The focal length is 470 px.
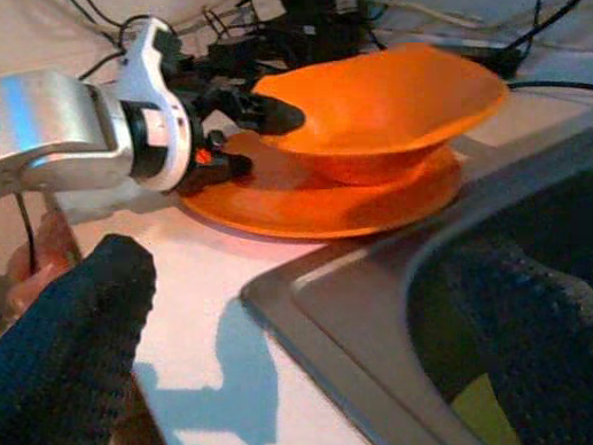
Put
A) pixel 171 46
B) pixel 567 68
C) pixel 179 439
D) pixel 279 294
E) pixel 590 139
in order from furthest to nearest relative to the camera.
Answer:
pixel 567 68, pixel 590 139, pixel 171 46, pixel 279 294, pixel 179 439

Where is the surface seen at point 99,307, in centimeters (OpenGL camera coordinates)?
(-3.2, -1.4, -7.3)

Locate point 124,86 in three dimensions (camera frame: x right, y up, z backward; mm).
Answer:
(-117, 92, -305)

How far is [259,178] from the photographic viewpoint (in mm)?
382

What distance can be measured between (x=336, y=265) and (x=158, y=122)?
140 millimetres

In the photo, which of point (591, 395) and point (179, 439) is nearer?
point (591, 395)

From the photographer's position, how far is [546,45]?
1.763 feet

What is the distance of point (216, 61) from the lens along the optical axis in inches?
23.59

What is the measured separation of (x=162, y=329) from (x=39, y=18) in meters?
0.642

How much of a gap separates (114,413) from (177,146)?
222mm

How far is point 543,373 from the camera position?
0.243ft

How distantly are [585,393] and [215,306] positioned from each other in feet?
0.741

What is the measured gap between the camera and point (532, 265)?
0.081m

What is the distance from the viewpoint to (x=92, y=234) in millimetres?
356

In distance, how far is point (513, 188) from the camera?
1.164ft

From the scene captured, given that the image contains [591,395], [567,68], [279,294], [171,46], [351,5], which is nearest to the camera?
[591,395]

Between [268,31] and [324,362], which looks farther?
[268,31]

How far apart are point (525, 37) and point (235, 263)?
1.335 ft

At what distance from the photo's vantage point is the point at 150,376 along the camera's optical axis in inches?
9.18

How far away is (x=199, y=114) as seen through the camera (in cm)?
31.1

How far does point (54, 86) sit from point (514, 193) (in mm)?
318

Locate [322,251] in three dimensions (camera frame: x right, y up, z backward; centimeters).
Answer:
(1.6, -1.8, -29.5)

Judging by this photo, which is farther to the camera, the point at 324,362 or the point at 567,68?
the point at 567,68
